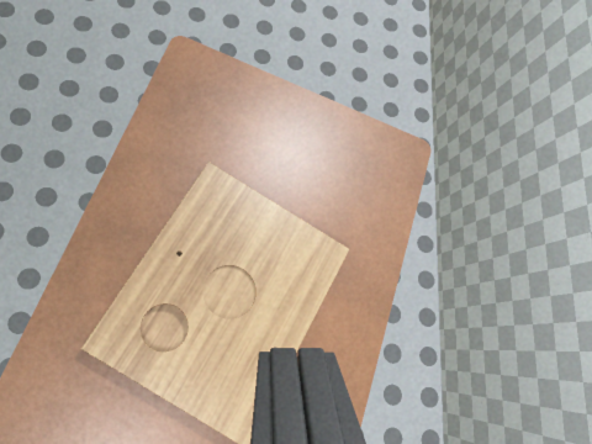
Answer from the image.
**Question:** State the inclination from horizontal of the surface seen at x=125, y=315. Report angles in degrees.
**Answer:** 0°

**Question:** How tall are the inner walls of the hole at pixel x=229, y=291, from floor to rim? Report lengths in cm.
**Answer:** 0.3 centimetres

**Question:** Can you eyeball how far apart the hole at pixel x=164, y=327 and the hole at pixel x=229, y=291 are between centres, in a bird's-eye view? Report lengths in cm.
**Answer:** 6.4 centimetres

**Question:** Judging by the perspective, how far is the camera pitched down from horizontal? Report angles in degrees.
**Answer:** 68°

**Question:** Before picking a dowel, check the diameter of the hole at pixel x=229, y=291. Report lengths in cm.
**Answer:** 4.8 centimetres

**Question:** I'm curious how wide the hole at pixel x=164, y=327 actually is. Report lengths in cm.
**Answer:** 4.1 centimetres

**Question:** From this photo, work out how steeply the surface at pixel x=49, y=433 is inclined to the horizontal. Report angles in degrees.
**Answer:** 0°

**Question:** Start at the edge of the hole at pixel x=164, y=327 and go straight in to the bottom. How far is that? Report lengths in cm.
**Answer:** 0.8 centimetres

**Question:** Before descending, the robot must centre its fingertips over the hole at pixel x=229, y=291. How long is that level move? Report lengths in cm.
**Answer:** 6.0 centimetres

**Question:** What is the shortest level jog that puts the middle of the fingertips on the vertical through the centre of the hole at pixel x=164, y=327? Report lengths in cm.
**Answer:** 4.4 centimetres

